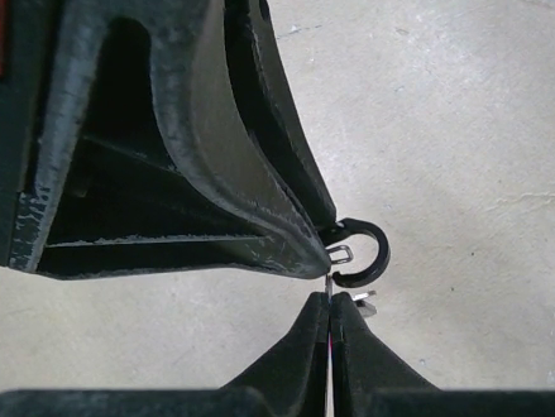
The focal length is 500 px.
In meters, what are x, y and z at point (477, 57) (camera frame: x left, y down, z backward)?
(-0.092, -0.069, -0.224)

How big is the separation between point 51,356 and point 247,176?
0.225m

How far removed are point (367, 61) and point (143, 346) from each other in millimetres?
178

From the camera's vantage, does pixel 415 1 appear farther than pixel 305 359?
Yes

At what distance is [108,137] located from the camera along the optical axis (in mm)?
76

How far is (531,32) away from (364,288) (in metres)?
0.138

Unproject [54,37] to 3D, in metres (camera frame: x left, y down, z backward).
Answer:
(0.020, -0.016, -0.049)

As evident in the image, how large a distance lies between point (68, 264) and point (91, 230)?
19 mm

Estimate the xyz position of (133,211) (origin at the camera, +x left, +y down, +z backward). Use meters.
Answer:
(0.031, 0.001, -0.113)

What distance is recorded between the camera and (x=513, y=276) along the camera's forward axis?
0.659 ft

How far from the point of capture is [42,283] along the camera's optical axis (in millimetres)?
278

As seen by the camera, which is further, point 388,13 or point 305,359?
point 388,13

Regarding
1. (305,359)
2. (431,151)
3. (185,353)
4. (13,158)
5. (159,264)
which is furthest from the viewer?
(185,353)

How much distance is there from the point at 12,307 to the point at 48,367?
0.040 m

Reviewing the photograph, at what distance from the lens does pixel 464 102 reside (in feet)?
0.727

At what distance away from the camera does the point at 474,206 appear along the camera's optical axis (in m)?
0.212

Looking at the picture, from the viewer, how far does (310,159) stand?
13.3cm

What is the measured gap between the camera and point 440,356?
205 millimetres

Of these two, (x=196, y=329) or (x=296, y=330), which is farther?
(x=196, y=329)

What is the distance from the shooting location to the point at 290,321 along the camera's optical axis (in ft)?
0.753

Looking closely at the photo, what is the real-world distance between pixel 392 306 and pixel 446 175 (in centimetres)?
6.4

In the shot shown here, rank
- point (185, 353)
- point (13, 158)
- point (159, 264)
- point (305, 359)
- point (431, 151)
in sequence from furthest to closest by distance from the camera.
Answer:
point (185, 353) > point (431, 151) > point (159, 264) > point (305, 359) > point (13, 158)

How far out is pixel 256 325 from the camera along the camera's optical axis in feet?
0.770
